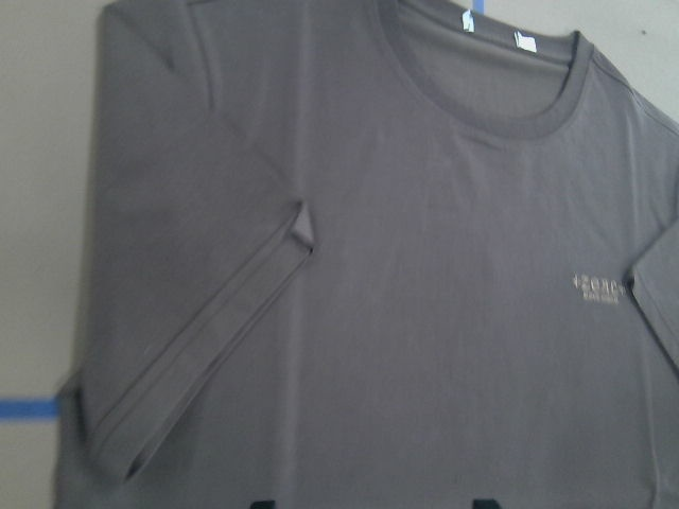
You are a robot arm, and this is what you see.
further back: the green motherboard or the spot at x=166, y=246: no green motherboard in this image
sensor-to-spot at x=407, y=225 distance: 318 millimetres
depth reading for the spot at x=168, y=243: 260 millimetres
